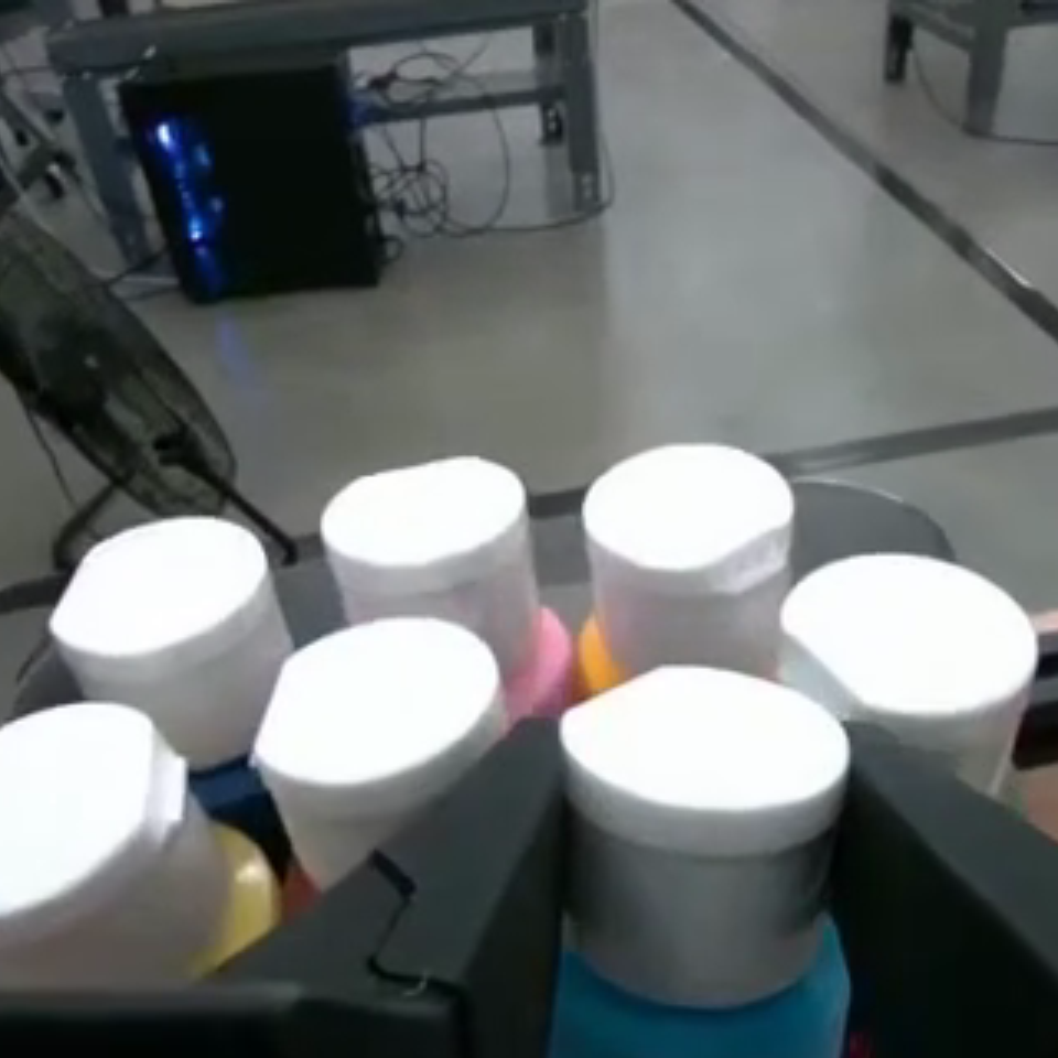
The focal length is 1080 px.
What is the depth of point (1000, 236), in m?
2.486
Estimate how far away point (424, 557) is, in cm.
12.5
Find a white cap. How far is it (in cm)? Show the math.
Pixel: (381, 722)
Edge pixels: (278, 799), (473, 635)
Span in the image = sqrt((473 - 278)^2 + (799 - 635)^2) = 255 px
Actual span: about 2.6 cm
Depth = focal length * actual span / span in the image = 1080 * 2.6 / 255 = 11.0 cm
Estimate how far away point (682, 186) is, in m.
2.852
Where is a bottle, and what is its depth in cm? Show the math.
Pixel: (692, 500)
Edge pixels: (590, 560), (788, 560)
Span in the image = 788 - 590 = 198 px
Actual span: about 2.4 cm
Depth = focal length * actual span / span in the image = 1080 * 2.4 / 198 = 13.1 cm
